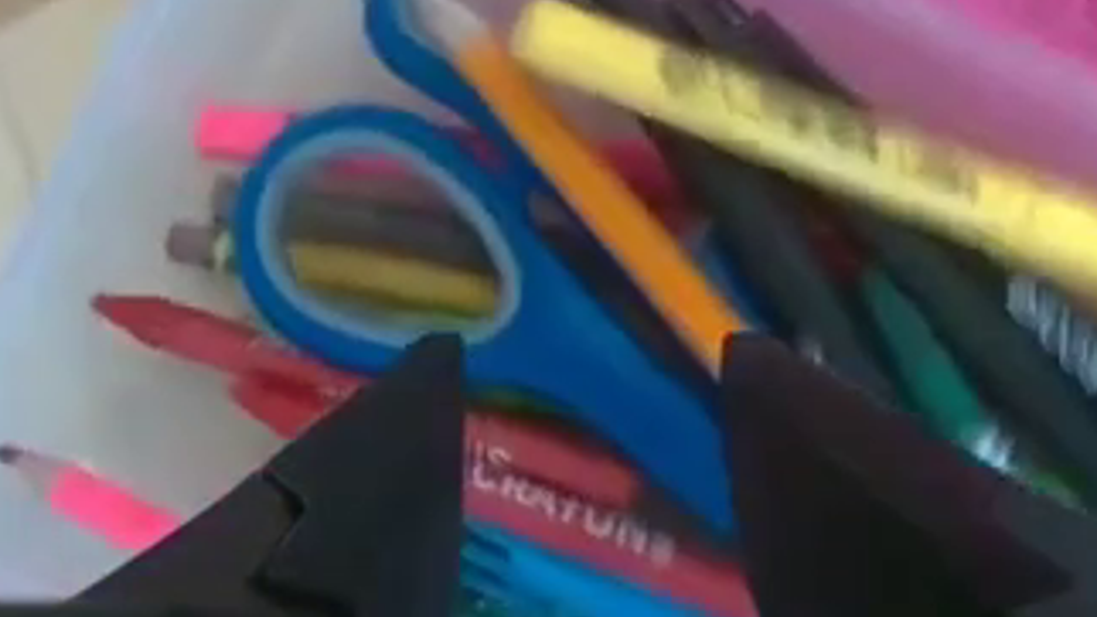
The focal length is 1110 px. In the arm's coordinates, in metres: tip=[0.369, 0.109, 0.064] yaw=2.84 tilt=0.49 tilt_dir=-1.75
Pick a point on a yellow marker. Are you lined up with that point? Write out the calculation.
Yellow marker: at (1037, 219)
Spot straight below the gripper: (586, 364)
Error right in the picture ~ 0.063 m
Error up in the picture ~ 0.020 m
Picture right, in the arm's axes = (cos(yaw), sin(yaw)) = (cos(2.84), sin(2.84)) = (-0.955, 0.297)
Picture up, in the arm's axes = (-sin(yaw), cos(yaw)) = (-0.297, -0.955)
Move = error right * picture right + error up * picture up = 0.063 * (-0.955, 0.297) + 0.020 * (-0.297, -0.955) = (-0.066, 0.000) m
New position = tip + move = (0.369, 0.109) + (-0.066, 0.000) = (0.303, 0.109) m
Length of the move = sqrt((-0.066)**2 + 0.000**2) = 0.066 m
Lined up (within 0.02 m)? 0.066 >= 0.02, so no
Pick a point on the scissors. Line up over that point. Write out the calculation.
Scissors: at (550, 349)
Spot straight below the gripper: (586, 364)
Error right in the picture ~ -0.006 m
Error up in the picture ~ 0.001 m
Picture right, in the arm's axes = (cos(yaw), sin(yaw)) = (cos(2.84), sin(2.84)) = (-0.955, 0.297)
Picture up, in the arm's axes = (-sin(yaw), cos(yaw)) = (-0.297, -0.955)
Move = error right * picture right + error up * picture up = -0.006 * (-0.955, 0.297) + 0.001 * (-0.297, -0.955) = (0.005, -0.003) m
New position = tip + move = (0.369, 0.109) + (0.005, -0.003) = (0.374, 0.106) m
Length of the move = sqrt(0.005**2 + (-0.003)**2) = 0.006 m
Lined up to begin with (within 0.02 m)? 0.006 < 0.02, so yes
